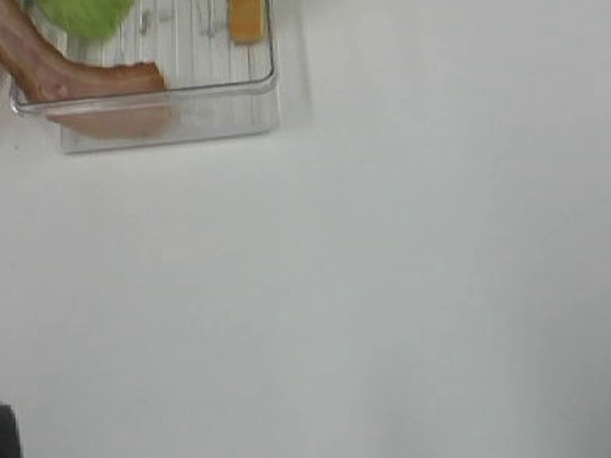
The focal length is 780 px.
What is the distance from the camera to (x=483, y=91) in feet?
1.412

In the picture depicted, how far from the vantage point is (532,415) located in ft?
1.148

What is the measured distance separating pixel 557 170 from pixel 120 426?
0.825 ft

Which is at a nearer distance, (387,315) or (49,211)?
(387,315)

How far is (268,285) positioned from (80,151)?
0.133 meters

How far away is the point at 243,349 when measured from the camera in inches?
14.63

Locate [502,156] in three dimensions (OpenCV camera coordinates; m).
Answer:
(0.104, -0.038, 0.411)

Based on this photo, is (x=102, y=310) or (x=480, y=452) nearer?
(x=480, y=452)

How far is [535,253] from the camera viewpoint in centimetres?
38.5

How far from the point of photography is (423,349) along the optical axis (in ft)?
1.202

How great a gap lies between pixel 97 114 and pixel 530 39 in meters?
0.243

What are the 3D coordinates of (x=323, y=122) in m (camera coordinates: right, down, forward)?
(0.010, -0.058, 0.427)

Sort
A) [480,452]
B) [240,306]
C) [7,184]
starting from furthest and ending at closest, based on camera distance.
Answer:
[7,184]
[240,306]
[480,452]

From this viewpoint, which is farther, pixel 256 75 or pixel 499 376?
pixel 256 75

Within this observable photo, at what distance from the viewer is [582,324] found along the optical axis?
1.205ft

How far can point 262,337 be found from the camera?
0.374m

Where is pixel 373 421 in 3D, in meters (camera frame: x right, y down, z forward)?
(0.031, 0.088, 0.353)

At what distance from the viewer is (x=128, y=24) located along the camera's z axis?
1.537 feet

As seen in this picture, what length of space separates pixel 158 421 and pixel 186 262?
8.0 centimetres

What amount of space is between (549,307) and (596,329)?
0.023 m

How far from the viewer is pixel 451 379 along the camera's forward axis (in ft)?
1.179

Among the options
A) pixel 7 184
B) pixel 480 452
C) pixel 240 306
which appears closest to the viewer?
pixel 480 452

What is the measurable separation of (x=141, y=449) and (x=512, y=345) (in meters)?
0.178
